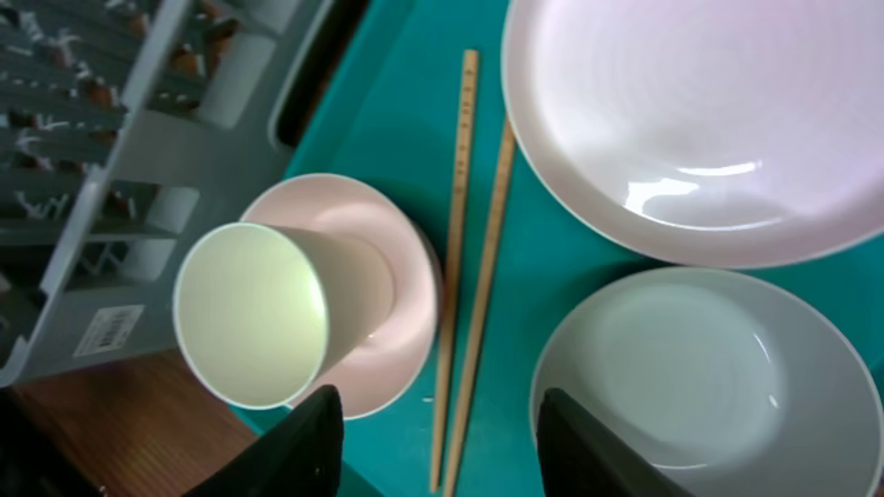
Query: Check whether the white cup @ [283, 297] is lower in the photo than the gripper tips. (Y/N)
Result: N
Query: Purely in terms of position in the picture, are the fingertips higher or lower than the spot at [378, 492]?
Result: higher
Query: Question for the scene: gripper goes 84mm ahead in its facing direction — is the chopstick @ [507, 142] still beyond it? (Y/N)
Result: Y
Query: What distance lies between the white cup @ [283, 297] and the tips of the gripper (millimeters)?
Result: 113
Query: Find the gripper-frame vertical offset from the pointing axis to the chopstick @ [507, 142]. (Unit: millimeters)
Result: 25 up
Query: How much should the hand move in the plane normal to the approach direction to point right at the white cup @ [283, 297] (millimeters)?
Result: 65 left and 26 down
